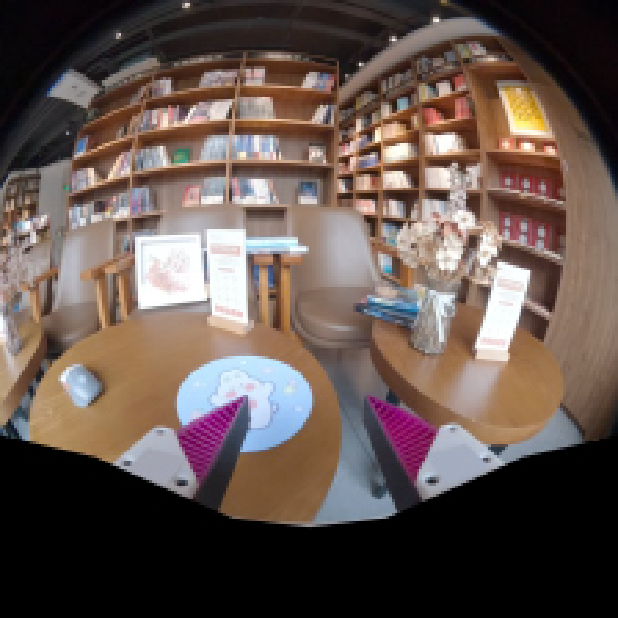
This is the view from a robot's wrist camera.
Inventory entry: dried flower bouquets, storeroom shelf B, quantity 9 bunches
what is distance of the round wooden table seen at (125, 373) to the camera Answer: It's roughly 319 millimeters from the lens.
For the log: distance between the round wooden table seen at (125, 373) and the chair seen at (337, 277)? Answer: Estimated: 1016 millimeters.
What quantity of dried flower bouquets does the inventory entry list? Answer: 9 bunches
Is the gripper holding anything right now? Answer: No, it's empty.
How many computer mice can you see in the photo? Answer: There is one computer mouse.
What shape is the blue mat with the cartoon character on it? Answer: The blue mat is round.
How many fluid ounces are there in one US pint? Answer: 16 fluid ounces
